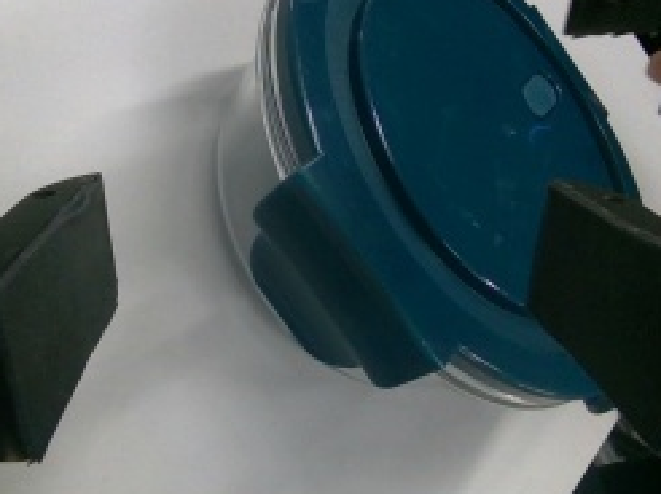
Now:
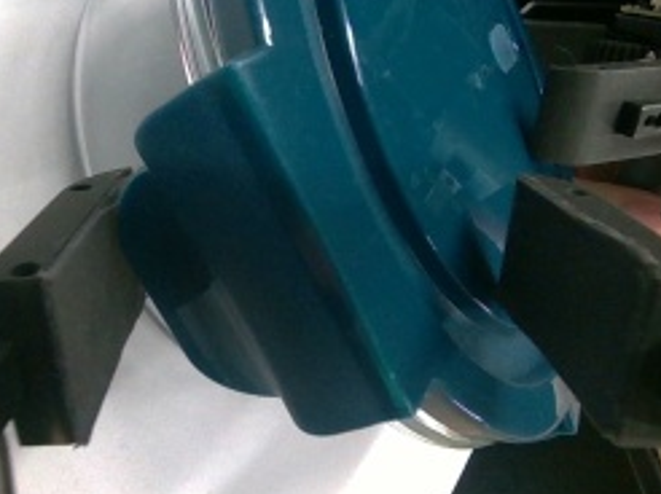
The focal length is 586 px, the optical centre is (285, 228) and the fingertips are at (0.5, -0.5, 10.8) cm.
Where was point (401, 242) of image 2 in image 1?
[432, 257]
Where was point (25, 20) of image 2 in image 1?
[179, 141]
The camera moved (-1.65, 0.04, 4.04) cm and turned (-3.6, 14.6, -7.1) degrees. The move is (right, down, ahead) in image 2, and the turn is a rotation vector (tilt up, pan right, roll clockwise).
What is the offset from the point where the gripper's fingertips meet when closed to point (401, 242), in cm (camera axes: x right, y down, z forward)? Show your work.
Same point in image 1: (432, 257)
Lens distortion: small
Without the rotation = (432, 257) rotated by (3.6, -14.6, 7.1) degrees = (278, 228)
Disparity in x = 278 - 401 = -123 px
Pixels from centre = 278 - 285 = -7 px
Depth = (focal length * move right - pixels from centre * move ahead) / disparity = (586 * (-1.65) - (-7) * 4.04) / (-123) = (-966.9 - (-28.28)) / (-123) = -938.62 / (-123) = 7.6 cm
Right of the camera = (x - centre x) * depth / focal length = (401 - 285) * 7.6 / 586 = 1.5 cm
Down from the camera = (y - centre y) * depth / focal length = (242 - 228) * 7.6 / 586 = 0.2 cm
From the fingertips = (right, down, depth) - fingertips = (1.5, 0.2, 7.6) - (0.5, -0.5, 10.8) = (1.0, 0.7, -3.2) cm
Between the fingers? maybe
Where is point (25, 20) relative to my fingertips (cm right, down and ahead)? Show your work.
Same point in image 1: (179, 141)
Lens distortion: small
Without the rotation = (179, 141) rotated by (3.6, -14.6, 7.1) degrees = (27, 70)
Disparity in y = 70 - 20 = 50 px
Pixels from centre = 70 - 228 = -158 px
Depth = (focal length * move down - pixels from centre * move ahead) / disparity = (586 * 0.04 - (-158) * 4.04) / 50 = (23.44 - (-638.32)) / 50 = 661.76 / 50 = 13.2 cm
Right of the camera = (x - centre x) * depth / focal length = (25 - 285) * 13.2 / 586 = -5.9 cm
Down from the camera = (y - centre y) * depth / focal length = (20 - 228) * 13.2 / 586 = -4.7 cm
From the fingertips = (right, down, depth) - fingertips = (-5.9, -4.7, 13.2) - (0.5, -0.5, 10.8) = (-6.4, -4.2, 2.4) cm
Between the fingers? no
